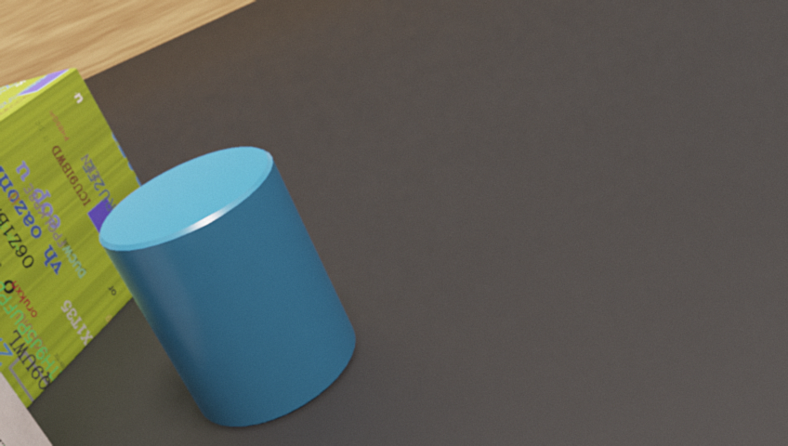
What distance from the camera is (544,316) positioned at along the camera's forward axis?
0.29 metres

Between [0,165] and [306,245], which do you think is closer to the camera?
[306,245]

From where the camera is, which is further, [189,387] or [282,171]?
[282,171]

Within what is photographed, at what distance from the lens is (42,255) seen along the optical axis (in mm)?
369

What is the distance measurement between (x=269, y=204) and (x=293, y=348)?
1.78 inches

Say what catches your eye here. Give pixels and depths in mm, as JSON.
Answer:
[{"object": "cylinder", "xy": [231, 286], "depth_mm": 270}]

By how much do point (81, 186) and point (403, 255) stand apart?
142 millimetres

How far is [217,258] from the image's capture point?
26.6 centimetres

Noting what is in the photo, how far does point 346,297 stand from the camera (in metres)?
0.34

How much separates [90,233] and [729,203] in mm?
253

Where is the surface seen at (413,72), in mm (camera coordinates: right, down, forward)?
(11, -86, 533)

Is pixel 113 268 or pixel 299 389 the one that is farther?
pixel 113 268

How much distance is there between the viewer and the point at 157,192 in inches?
11.61

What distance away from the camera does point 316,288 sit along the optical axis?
0.29m

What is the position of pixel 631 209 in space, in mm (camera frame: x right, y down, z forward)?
(82, -5, 322)

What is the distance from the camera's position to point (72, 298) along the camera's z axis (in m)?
0.38

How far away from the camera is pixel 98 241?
39.4 cm

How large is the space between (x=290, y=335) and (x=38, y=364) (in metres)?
0.13
